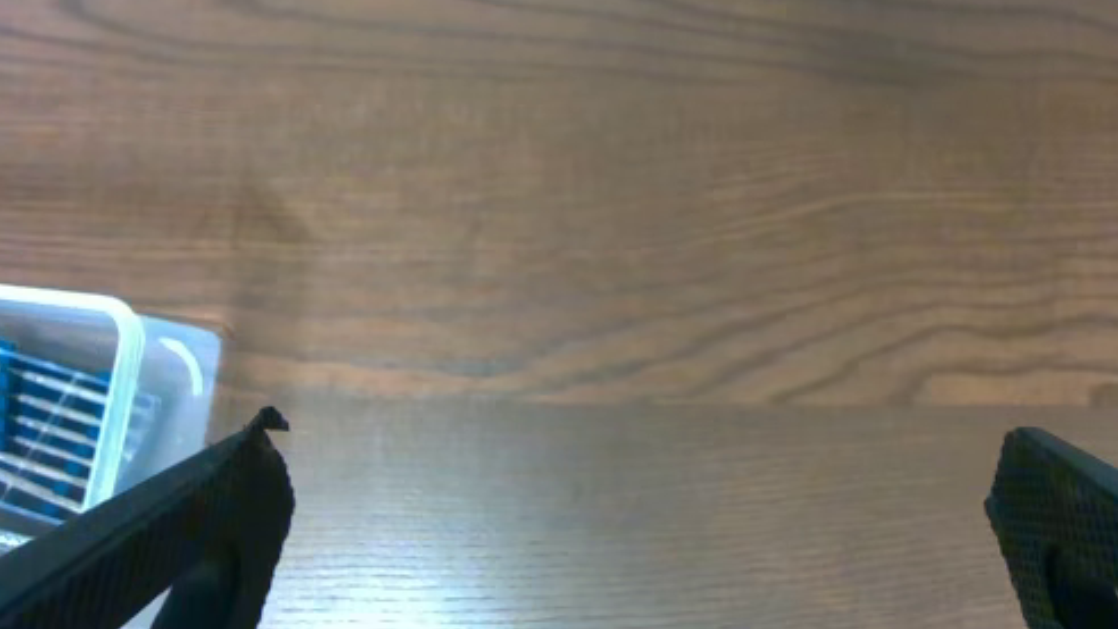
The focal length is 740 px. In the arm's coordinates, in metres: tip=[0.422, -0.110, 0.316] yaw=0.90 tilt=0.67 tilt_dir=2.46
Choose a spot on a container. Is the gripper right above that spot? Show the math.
Container: pixel (132, 357)
Spot straight below the gripper: (628, 423)
Error right in the picture ≈ -0.220 m
Error up in the picture ≈ 0.027 m
Picture right, in the arm's axes = (cos(yaw), sin(yaw)) = (cos(0.90), sin(0.90)) = (0.622, 0.783)
Picture up, in the arm's axes = (-sin(yaw), cos(yaw)) = (-0.783, 0.622)
Move = error right × picture right + error up × picture up = -0.220 × (0.622, 0.783) + 0.027 × (-0.783, 0.622) = (-0.158, -0.155) m
New position = tip + move = (0.422, -0.110) + (-0.158, -0.155) = (0.264, -0.265) m
Distance to move = √((-0.158)² + (-0.155)²) = 0.221 m
Lined up (within 0.02 m)? 0.221 ≥ 0.02, so no
